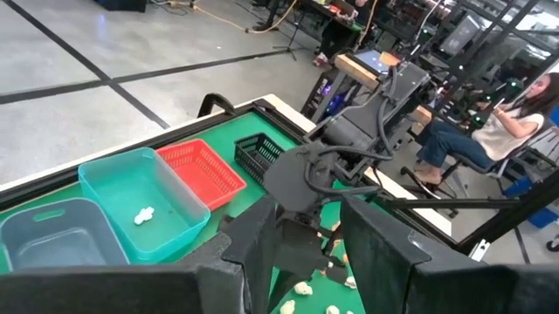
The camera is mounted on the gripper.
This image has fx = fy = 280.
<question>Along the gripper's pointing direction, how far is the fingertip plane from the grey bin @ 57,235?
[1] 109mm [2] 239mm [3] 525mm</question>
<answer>[2] 239mm</answer>
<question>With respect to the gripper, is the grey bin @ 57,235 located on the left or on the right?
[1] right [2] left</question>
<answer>[2] left</answer>
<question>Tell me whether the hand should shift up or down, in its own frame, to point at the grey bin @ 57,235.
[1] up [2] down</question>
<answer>[2] down</answer>
